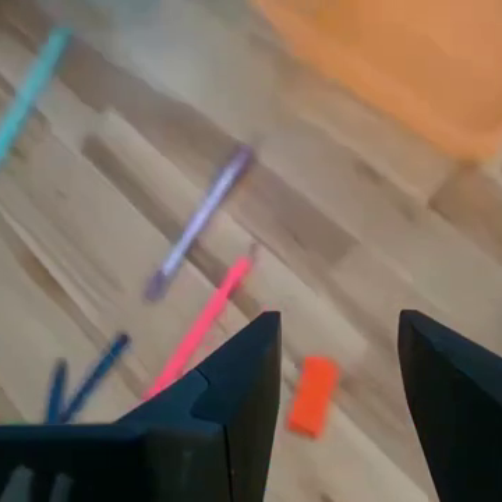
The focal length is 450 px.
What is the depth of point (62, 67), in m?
0.388
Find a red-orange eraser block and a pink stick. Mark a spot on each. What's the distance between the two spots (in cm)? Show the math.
Red-orange eraser block: at (320, 374), depth ≈ 28.7 cm
Pink stick: at (175, 364), depth ≈ 31.7 cm
Offset in the image plane ≈ 10.1 cm
Depth offset = 31.7 - 28.7 = 3.0 cm
Total distance = sqrt(offset in the image plane^2 + depth offset^2) = sqrt(10.1^2 + 3.0^2) = 10.5 cm
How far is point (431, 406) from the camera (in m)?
0.086
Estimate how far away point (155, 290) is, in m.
0.331
